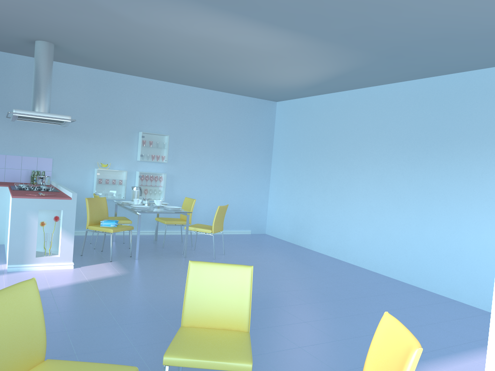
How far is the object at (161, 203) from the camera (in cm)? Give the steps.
Endpoints: (150, 203), (168, 204)
Actual size ≈ 25.4 cm
Size in pixels = √((168 - 150)² + (204 - 203)²) = 18 px
Focal length ≈ 430 px
Distance = focal length × actual size / size in pixels = 430 × 25.4 / 18 = 606.8 cm
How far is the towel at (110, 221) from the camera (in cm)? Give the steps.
Endpoints: (100, 221), (118, 221)
Actual size ≈ 21.7 cm
Size in pixels = 118 - 100 = 18 px
Distance = focal length × actual size / size in pixels = 430 × 21.7 / 18 = 518.4 cm
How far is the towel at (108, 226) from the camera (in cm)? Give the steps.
Endpoints: (100, 225), (118, 225)
Actual size ≈ 21.7 cm
Size in pixels = 118 - 100 = 18 px
Distance = focal length × actual size / size in pixels = 430 × 21.7 / 18 = 518.4 cm
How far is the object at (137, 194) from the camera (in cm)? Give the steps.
Endpoints: (134, 186), (134, 200)
Actual size ≈ 20.9 cm
Size in pixels = 200 - 186 = 14 px
Distance = focal length × actual size / size in pixels = 430 × 20.9 / 14 = 641.9 cm
